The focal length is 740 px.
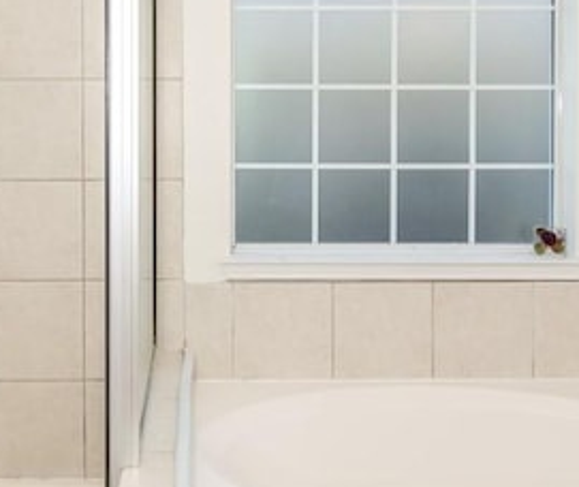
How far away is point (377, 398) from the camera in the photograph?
7.37ft

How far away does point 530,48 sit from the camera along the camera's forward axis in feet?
7.76

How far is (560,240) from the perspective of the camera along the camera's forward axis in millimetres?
2324

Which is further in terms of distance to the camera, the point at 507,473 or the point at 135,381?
the point at 507,473

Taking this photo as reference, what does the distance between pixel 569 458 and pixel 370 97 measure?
49.9 inches

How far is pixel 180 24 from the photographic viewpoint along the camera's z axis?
231 centimetres

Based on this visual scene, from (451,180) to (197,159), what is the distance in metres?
0.83

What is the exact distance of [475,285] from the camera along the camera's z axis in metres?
2.32

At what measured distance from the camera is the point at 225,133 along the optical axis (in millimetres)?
2339

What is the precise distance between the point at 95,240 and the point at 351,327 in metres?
0.81

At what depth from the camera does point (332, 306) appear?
2.36 meters

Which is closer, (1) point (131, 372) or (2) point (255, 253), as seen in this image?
(1) point (131, 372)

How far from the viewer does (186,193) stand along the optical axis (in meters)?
2.37

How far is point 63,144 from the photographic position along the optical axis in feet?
7.12

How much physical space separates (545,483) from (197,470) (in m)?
1.01

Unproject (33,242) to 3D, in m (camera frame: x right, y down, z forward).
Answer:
(-0.72, -0.01, 2.27)

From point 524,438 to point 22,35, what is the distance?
1842mm

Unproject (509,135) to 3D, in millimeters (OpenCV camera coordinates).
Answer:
(741, -364, 2395)

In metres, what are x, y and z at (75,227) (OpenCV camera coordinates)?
(-0.59, -0.05, 2.21)

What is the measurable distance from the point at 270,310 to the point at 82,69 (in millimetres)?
899

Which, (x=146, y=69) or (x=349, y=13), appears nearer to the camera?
(x=146, y=69)
